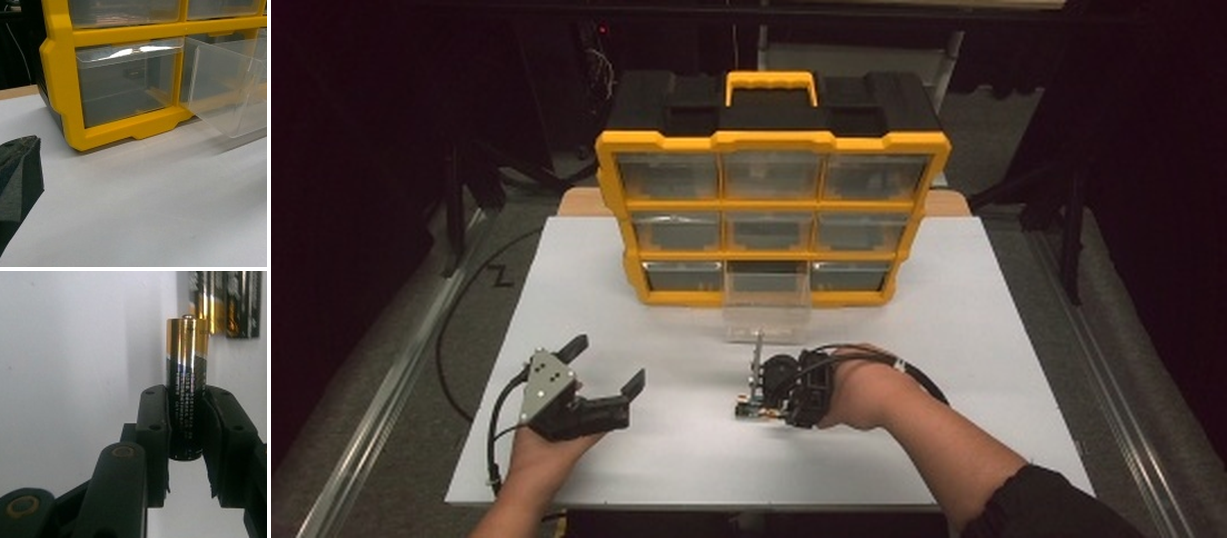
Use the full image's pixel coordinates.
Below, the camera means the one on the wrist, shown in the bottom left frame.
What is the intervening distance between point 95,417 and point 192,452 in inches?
2.18

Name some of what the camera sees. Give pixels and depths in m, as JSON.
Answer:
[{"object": "battery", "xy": [186, 385], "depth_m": 0.093}]

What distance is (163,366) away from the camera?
12.7cm

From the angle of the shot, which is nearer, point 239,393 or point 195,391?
point 195,391

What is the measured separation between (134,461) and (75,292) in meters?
0.084

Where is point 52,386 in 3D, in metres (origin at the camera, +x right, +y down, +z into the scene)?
(-0.036, -0.008, 0.132)

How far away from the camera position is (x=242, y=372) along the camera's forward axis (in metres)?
0.126

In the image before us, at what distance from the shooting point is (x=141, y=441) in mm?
77

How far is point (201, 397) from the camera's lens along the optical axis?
9.5cm

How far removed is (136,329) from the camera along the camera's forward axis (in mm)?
123

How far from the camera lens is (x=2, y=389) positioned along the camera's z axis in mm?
133

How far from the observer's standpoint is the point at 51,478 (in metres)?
0.144

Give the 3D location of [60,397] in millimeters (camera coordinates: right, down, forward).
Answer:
(-33, -4, 133)

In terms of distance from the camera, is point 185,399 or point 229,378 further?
point 229,378

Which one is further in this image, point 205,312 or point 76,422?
point 76,422

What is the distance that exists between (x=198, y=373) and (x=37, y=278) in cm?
7.9

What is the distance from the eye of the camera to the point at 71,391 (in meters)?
0.132

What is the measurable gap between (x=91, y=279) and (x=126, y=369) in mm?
40
